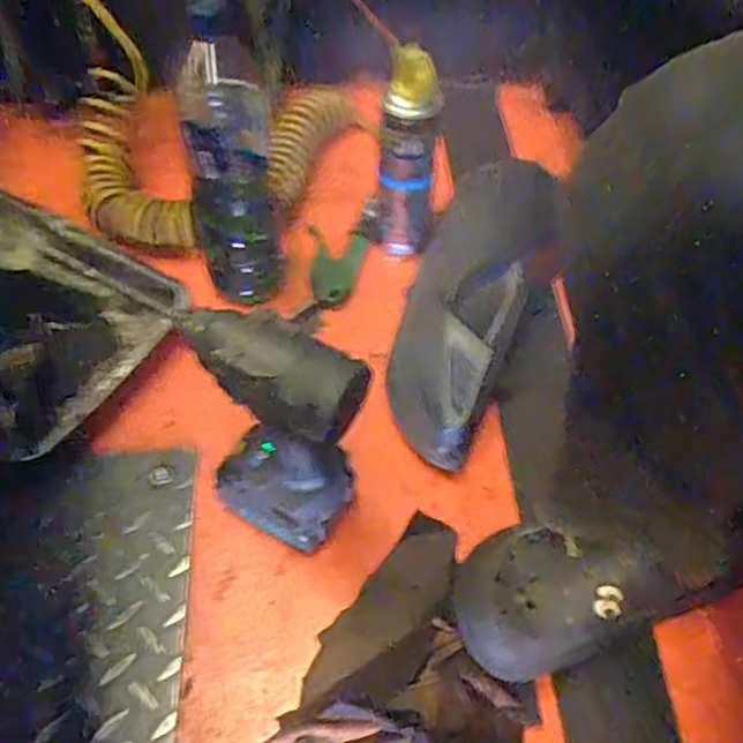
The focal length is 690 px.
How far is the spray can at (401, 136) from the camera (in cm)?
77.7
